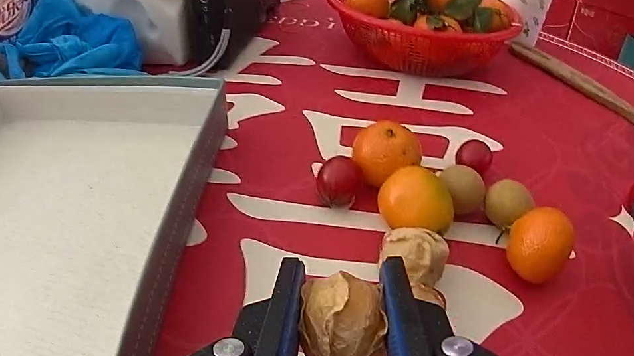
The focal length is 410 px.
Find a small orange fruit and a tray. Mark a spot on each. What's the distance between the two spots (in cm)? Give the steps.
Small orange fruit: at (414, 198), depth ≈ 17.9 cm
Tray: at (18, 265), depth ≈ 16.0 cm
Gap across the image ≈ 20.3 cm
Depth gap = 17.9 − 16.0 = 1.9 cm
Straight-line distance = √(gap across the image² + depth gap²) = √(20.3² + 1.9²) = 20.4 cm
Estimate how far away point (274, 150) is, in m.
0.242
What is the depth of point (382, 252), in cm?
17.2
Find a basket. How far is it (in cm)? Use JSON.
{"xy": [403, 49], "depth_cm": 29.1}
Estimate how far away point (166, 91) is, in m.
0.237
